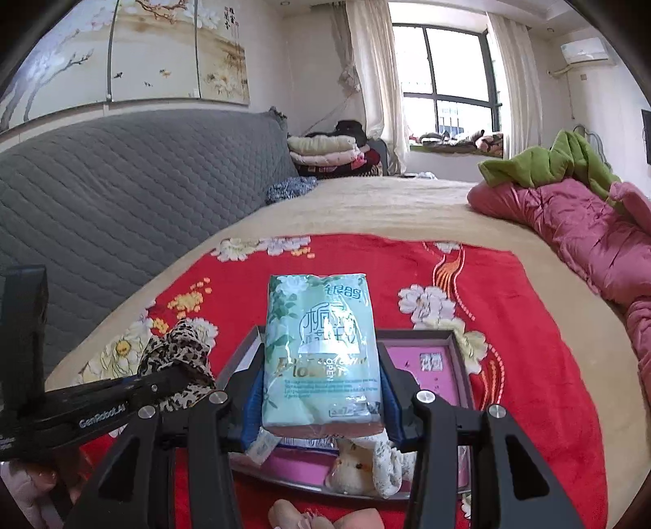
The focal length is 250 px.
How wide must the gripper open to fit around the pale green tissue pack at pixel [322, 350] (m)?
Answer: 0.046 m
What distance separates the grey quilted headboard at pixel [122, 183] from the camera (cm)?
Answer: 51.2 cm
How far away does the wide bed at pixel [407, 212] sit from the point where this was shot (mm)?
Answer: 887 mm
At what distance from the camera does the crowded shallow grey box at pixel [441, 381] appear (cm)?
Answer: 27.6 cm
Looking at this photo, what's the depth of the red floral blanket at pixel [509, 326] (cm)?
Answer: 32.4 cm
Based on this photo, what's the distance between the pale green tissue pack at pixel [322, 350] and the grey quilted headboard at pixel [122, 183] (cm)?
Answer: 79.0 cm
